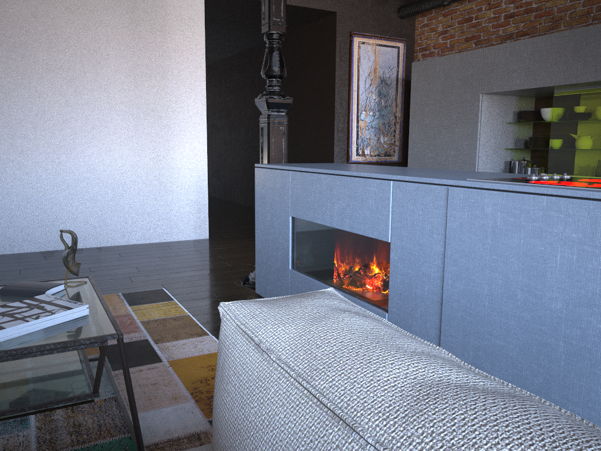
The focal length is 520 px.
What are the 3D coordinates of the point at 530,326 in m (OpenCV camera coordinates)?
(0.67, 0.29, 1.53)

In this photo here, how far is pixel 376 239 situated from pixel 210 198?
764 centimetres

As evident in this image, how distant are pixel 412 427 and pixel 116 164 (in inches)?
187

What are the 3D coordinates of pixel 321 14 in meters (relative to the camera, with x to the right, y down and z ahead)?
(0.24, -2.41, 5.84)

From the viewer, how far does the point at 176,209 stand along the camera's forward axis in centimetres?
519

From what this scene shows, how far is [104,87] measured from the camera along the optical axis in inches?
186

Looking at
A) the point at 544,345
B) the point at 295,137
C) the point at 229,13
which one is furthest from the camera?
the point at 295,137

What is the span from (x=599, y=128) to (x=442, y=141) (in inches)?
53.9

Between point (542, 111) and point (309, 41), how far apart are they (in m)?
2.96

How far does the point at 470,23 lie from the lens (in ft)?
18.0

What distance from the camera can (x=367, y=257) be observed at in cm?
227

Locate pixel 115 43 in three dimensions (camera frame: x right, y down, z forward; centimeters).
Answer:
(-167, -168, 471)

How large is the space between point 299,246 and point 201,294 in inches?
35.2

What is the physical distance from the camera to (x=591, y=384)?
53.9 inches

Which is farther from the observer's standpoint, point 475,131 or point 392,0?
point 392,0

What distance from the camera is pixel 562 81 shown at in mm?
3863

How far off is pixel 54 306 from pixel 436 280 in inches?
50.8

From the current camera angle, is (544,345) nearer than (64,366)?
Yes

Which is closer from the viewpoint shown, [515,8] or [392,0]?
[515,8]

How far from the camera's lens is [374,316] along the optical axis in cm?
98

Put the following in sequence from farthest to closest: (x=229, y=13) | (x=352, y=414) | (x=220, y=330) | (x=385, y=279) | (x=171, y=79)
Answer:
(x=229, y=13), (x=171, y=79), (x=385, y=279), (x=220, y=330), (x=352, y=414)

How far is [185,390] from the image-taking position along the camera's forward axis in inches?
79.4

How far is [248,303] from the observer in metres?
1.00
